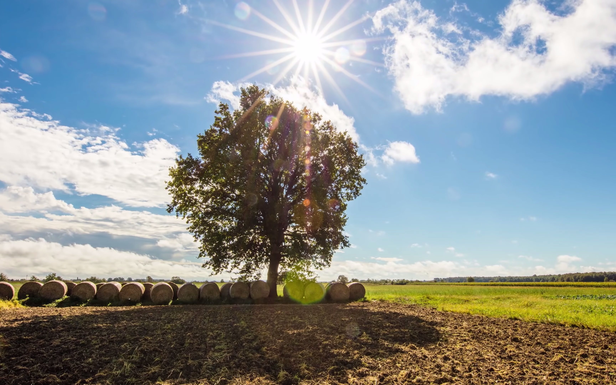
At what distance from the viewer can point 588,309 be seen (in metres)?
20.2

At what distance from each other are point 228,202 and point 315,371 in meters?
19.0

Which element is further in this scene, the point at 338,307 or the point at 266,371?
the point at 338,307

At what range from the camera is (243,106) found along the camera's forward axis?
2694cm

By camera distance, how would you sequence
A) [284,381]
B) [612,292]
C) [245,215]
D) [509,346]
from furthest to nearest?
[612,292]
[245,215]
[509,346]
[284,381]

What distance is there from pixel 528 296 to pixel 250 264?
26129 mm

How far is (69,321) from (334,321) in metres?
9.75

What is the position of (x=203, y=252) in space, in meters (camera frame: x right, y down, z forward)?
(-7.87, 4.50, 26.31)

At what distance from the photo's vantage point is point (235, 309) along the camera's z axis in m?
18.4

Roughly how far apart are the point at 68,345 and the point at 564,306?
25.6 meters

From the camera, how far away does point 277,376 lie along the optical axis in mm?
7824

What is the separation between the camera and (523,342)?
11.2m

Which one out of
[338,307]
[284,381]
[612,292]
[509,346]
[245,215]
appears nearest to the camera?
[284,381]

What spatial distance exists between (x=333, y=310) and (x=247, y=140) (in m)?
13.3

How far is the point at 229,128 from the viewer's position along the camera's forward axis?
85.0 feet

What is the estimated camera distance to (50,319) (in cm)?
1273

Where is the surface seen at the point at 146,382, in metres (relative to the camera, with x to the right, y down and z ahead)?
(-3.36, 3.95, 7.25)

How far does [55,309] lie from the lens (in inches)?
660

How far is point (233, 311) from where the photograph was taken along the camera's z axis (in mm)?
17359

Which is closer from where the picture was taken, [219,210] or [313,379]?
[313,379]

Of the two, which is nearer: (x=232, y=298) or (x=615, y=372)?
(x=615, y=372)

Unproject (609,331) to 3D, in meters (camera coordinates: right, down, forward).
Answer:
(11.24, 5.16, 12.97)

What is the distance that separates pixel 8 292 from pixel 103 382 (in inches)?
803
